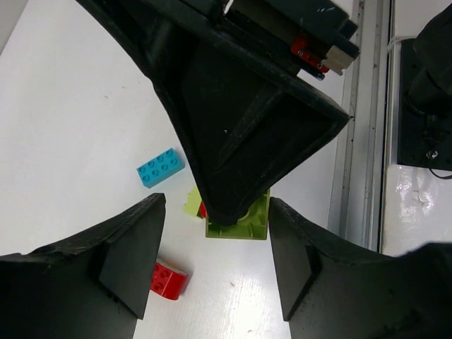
Input: Turned a quarter turn clockwise, would the green lego near x=250, y=227 sit above the teal eight-stud brick near x=164, y=166 in the picture?
Output: no
Input: Relative to the gripper, which way, right or left in the camera view, is the teal eight-stud brick near x=164, y=166's sideways misalignment?
Output: left
Input: If each object's y is its pixel distance from the top edge of the image, which is nearer zero, the teal eight-stud brick near x=164, y=166 or the green lego near x=250, y=227?
Output: the teal eight-stud brick
Input: Considering only the teal eight-stud brick near x=164, y=166 and the green lego near x=250, y=227, is the teal eight-stud brick near x=164, y=166 in the background or the foreground?
Output: the background
Input: If depth is the z coordinate along the optical axis, pointing away from the lens, is the depth of the lime yellow-green lego near x=193, y=203 lower than that of the green lego near x=250, y=227?
Output: no
